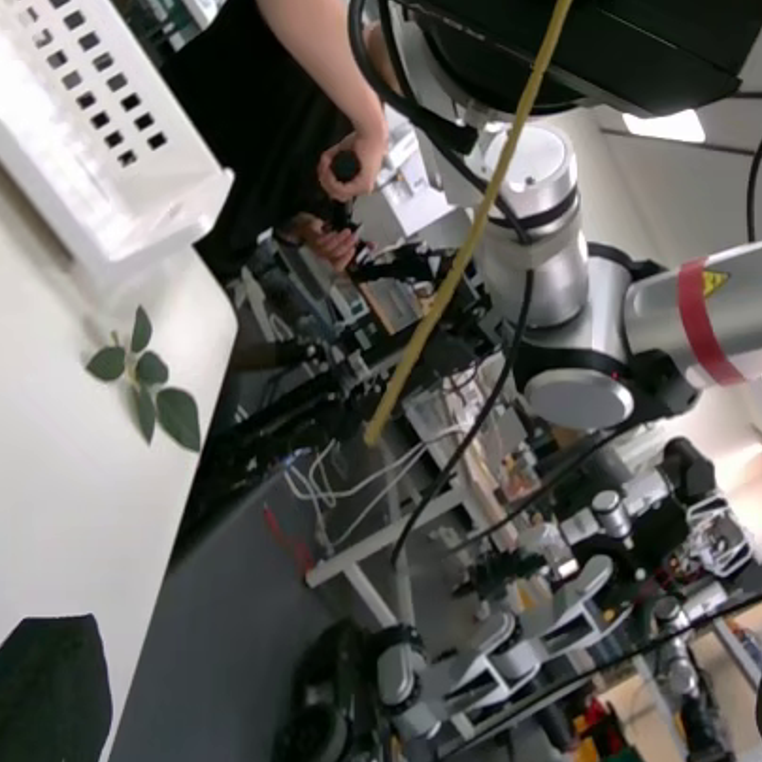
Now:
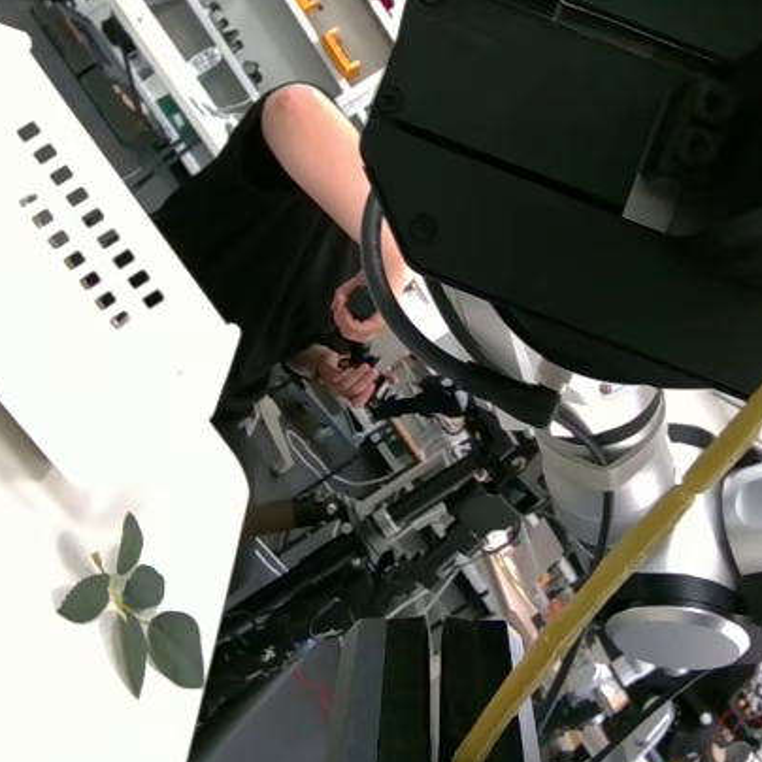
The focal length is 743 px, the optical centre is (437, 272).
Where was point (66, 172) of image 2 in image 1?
[79, 17]
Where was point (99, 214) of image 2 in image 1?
[108, 58]
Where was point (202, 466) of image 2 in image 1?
[198, 295]
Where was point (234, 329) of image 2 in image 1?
[229, 172]
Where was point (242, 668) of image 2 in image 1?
[229, 476]
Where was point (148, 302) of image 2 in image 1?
[152, 144]
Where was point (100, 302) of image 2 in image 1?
[109, 141]
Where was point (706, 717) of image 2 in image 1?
[640, 573]
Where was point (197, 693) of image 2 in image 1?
[195, 455]
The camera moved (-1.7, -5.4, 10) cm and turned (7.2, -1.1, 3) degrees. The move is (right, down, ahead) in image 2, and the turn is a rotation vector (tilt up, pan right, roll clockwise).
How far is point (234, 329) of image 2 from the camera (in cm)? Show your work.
Same point in image 1: (229, 172)
Lens distortion: small
Corrected for the turn = (229, 172) rotated by (-7.2, 1.1, -3) degrees = (243, 277)
Disparity in y = 277 - 329 = -52 px
Pixels from centre = 277 - 272 = 5 px
Depth = (focal length × move down - pixels from centre × move ahead) / disparity = (743 × (-5.4) - 5 × 10) / (-52) = (-4012.2 - 50) / (-52) = -4062.2 / (-52) = 78.1 cm
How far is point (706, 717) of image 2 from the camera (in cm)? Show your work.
Same point in image 1: (640, 573)
Lens distortion: too large to triangulate
Depth ≈ 187.1 cm
